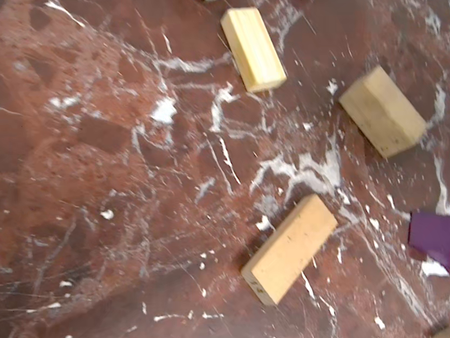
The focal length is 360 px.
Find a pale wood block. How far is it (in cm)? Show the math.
Pixel: (262, 71)
Endpoints: (237, 8), (269, 89)
Size in the image = sqrt((269 - 237)^2 + (89 - 8)^2) = 87 px
Actual size: about 6.5 cm
Distance = focal length * actual size / size in the image = 360 * 6.5 / 87 = 26.9 cm
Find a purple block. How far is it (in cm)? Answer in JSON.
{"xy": [438, 236], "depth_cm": 28.4}
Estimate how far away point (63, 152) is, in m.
0.219
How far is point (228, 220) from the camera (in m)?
0.243
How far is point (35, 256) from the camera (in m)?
0.197
